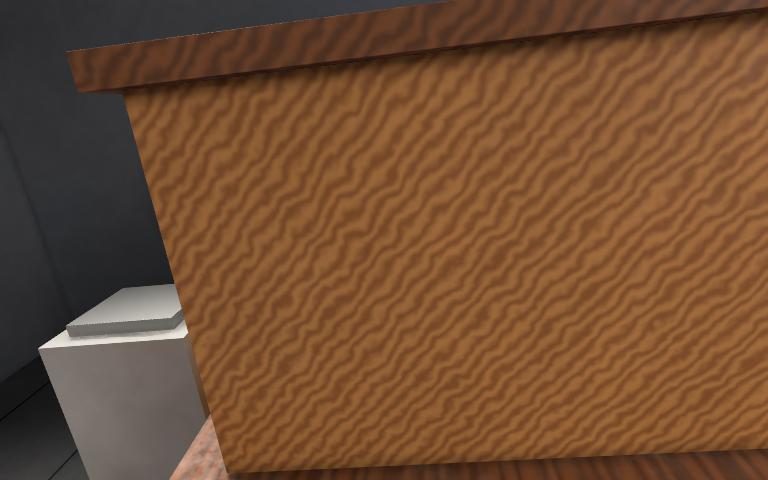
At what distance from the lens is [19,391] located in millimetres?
3670

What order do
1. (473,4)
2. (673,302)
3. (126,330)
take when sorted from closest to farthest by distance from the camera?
(473,4) < (673,302) < (126,330)

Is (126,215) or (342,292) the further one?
(126,215)

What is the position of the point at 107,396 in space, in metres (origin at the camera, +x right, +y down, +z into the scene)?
(-1.496, 0.847, 2.351)

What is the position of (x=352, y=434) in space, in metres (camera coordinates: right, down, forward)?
(-0.076, 0.470, 1.049)

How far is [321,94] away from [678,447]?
1121 millimetres

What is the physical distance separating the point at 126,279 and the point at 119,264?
17.0 cm

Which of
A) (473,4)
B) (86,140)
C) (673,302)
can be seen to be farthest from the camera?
(86,140)

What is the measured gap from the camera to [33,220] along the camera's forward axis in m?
4.314

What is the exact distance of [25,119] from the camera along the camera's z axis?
402.8 cm

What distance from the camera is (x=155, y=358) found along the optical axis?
2.260 m

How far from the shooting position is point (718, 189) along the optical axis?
2.721ft

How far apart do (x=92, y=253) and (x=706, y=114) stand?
508.0 cm

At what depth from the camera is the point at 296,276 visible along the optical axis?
930mm

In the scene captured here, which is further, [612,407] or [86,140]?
[86,140]

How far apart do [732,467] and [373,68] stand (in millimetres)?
1154

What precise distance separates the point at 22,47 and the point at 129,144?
1171mm

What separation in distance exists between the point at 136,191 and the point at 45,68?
1278 mm

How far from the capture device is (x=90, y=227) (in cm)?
432.4

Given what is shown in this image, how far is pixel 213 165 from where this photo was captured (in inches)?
34.07

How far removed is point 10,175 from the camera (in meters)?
4.111

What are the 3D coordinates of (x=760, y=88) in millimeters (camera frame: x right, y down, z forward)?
(669, -269, 772)

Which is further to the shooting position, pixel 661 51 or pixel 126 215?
pixel 126 215
